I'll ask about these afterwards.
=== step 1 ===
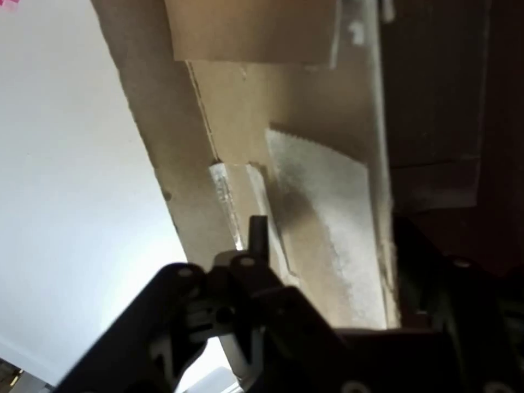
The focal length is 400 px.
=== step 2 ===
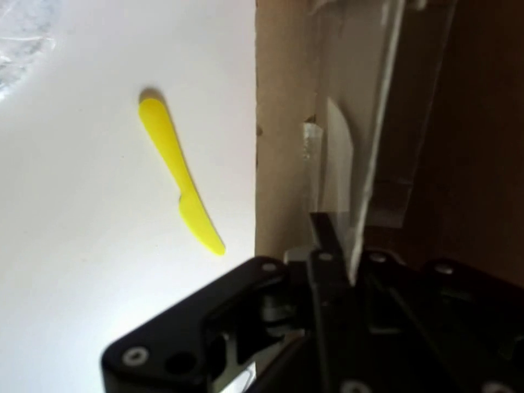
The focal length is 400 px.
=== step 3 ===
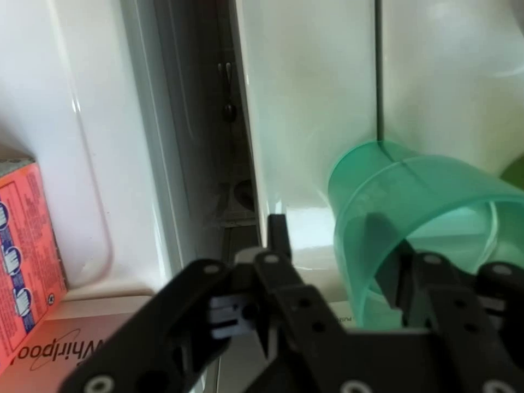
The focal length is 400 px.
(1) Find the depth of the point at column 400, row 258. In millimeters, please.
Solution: 135mm
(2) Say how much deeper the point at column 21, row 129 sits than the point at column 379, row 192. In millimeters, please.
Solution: 79mm
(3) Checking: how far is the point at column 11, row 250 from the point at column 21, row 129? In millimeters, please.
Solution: 80mm
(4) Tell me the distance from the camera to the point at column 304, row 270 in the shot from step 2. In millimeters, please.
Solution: 128mm
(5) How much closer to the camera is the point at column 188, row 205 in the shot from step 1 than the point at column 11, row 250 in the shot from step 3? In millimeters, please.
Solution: 31mm
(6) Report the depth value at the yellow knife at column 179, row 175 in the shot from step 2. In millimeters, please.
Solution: 369mm
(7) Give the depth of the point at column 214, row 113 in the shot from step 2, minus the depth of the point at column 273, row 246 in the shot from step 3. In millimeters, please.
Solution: 214mm
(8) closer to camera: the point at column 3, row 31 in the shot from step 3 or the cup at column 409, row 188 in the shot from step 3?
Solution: the cup at column 409, row 188 in the shot from step 3
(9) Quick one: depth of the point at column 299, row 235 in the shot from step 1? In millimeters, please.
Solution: 154mm
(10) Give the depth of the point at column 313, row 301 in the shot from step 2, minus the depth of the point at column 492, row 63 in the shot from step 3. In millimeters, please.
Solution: -152mm
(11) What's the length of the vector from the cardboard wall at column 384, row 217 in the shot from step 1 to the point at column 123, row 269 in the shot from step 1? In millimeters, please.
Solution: 369mm
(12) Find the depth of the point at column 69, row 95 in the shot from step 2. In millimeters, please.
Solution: 320mm
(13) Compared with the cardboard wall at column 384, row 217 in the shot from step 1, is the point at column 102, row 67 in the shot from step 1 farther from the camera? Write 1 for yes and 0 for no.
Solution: 1
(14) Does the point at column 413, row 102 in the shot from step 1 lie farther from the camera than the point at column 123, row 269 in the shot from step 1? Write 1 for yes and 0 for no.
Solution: 0
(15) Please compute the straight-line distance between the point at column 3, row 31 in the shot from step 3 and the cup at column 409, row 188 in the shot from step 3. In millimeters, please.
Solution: 244mm
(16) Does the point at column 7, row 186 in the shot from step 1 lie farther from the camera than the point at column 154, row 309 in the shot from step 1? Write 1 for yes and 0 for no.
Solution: 1
